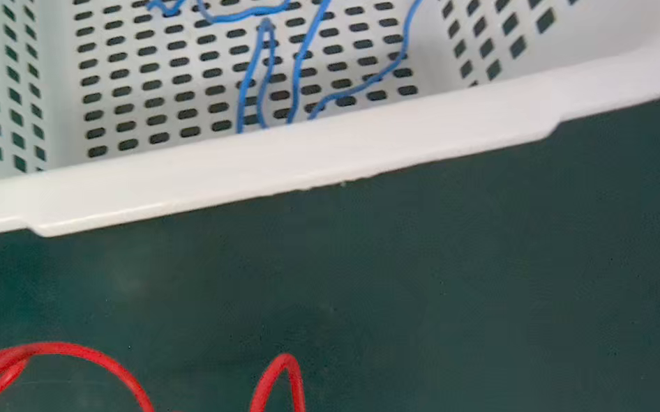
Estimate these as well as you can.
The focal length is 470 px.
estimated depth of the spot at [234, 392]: 19.9 centimeters.
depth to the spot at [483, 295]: 23.0 centimeters.
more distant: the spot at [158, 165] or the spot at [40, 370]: The spot at [40, 370].
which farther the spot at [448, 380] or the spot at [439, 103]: The spot at [448, 380].
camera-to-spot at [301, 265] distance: 22.2 centimeters.
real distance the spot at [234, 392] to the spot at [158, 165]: 11.8 centimeters.
